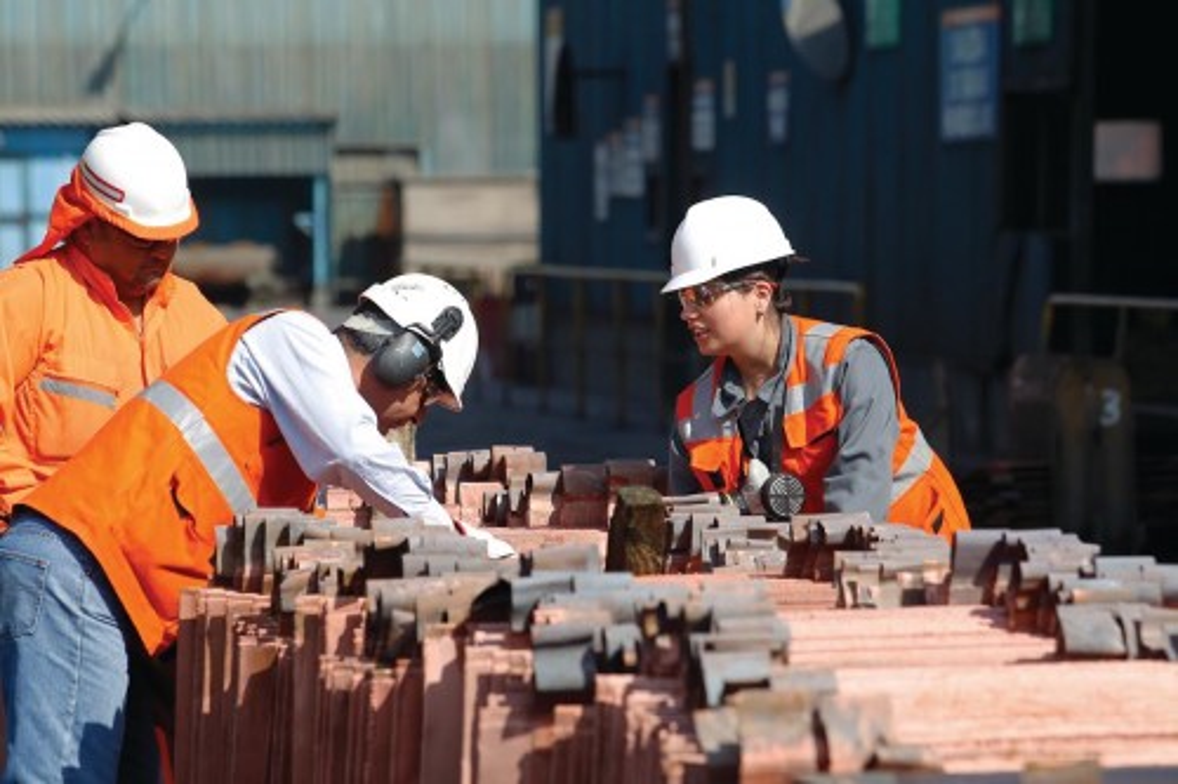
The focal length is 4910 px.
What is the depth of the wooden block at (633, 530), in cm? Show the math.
Endpoints: (640, 485), (635, 575)
Physical size ≈ 20.3 cm
Apparent size = √((640 - 635)² + (575 - 485)²) = 90 px
Distance from the camera = focal length × physical size / apparent size = 4910 × 20.3 / 90 = 1107.5 cm
